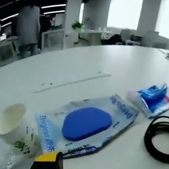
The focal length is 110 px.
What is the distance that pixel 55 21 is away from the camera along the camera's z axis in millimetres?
4546

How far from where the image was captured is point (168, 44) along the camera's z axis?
6.180ft

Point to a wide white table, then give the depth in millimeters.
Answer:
(102, 62), 577 millimeters

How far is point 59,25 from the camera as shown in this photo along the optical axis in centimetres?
470.1

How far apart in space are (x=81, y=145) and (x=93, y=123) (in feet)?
0.18

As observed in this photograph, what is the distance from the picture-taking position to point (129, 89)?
34.8 centimetres

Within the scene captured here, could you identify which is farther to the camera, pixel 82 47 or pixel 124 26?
pixel 124 26

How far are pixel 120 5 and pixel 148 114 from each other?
4145 millimetres

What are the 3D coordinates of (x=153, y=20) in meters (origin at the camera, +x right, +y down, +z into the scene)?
(1.469, -1.672, 2.120)

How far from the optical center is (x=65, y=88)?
1.236 ft

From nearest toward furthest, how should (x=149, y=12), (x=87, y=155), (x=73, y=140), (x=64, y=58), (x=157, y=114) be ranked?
(x=87, y=155), (x=73, y=140), (x=157, y=114), (x=64, y=58), (x=149, y=12)

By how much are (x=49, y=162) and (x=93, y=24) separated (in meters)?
5.60

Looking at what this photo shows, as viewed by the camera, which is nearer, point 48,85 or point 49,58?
point 48,85

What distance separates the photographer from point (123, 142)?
0.19m

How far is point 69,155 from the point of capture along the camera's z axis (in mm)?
171

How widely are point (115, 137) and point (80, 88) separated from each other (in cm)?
20.3

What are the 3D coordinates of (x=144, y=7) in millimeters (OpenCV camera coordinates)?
(1306, -2158, 2262)

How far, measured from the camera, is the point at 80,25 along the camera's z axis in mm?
3215

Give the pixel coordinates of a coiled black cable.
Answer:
(167, 139)
